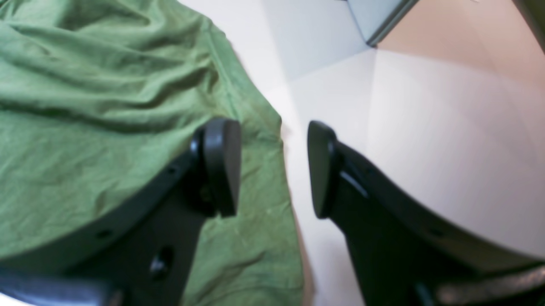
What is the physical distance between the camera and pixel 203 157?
87 millimetres

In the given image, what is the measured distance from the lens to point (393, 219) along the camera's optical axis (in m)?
0.061

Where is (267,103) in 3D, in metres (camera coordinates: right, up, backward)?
(-0.007, 0.057, -0.267)

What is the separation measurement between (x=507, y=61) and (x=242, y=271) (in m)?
0.737

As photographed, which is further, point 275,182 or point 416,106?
point 416,106

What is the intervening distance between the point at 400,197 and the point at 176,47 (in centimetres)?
28.8

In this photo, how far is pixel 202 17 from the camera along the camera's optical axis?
11.64 inches

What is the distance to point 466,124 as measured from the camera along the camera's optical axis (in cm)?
39.4

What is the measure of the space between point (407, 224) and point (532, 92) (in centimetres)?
74.9

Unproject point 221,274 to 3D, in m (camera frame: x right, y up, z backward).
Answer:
(-0.046, -0.106, -0.203)

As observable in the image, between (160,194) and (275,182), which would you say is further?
(275,182)

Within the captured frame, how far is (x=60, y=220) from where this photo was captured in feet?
0.604

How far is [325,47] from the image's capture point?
35.2cm

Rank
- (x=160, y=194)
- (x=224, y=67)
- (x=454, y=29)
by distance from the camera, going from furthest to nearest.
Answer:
(x=454, y=29), (x=224, y=67), (x=160, y=194)

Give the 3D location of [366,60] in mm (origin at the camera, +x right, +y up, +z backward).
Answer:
(149, 147, -370)

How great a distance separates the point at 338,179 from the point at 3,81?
302 mm

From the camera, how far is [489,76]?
1.582 ft

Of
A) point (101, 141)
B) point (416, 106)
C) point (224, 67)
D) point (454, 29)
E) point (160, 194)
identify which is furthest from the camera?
point (454, 29)

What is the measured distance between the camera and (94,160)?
20.5 cm

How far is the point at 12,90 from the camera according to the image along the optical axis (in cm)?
20.2

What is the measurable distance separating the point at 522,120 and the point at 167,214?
2.193ft

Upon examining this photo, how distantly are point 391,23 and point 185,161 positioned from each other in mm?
387

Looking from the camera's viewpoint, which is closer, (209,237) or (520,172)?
(209,237)
